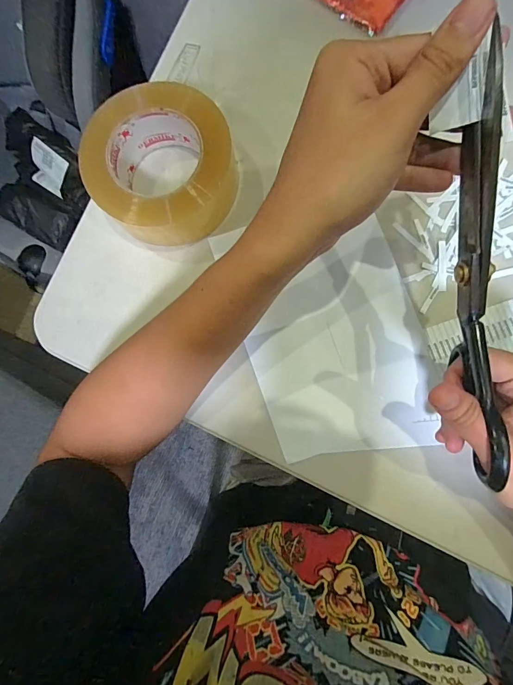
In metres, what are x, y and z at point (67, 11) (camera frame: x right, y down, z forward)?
(-0.326, -0.570, 0.624)

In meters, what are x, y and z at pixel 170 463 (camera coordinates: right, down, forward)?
(-0.251, 0.353, 1.055)

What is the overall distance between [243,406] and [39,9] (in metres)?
0.768

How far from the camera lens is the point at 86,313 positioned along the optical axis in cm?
34.4

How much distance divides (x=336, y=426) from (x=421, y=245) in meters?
0.179

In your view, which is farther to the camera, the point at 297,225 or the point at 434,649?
the point at 434,649

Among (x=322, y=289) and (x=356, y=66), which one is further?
(x=322, y=289)

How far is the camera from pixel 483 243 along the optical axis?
0.658 feet

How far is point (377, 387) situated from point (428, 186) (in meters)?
0.166

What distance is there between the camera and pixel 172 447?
1.063 m

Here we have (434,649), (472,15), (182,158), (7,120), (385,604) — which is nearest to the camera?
(472,15)

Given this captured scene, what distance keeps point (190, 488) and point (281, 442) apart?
32.33 inches

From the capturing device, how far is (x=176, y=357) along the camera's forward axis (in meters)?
0.238

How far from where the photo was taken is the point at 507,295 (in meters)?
0.315

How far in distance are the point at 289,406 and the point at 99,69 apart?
736 mm

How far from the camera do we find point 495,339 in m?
0.312

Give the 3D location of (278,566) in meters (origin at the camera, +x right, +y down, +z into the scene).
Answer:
(0.020, 0.195, 0.315)

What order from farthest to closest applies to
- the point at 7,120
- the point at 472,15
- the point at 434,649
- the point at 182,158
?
the point at 7,120 > the point at 182,158 > the point at 434,649 > the point at 472,15

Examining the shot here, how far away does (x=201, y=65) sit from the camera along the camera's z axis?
1.176ft

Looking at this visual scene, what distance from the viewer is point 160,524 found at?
1009 millimetres

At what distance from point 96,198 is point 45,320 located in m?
0.128

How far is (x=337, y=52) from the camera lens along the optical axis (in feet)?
0.563
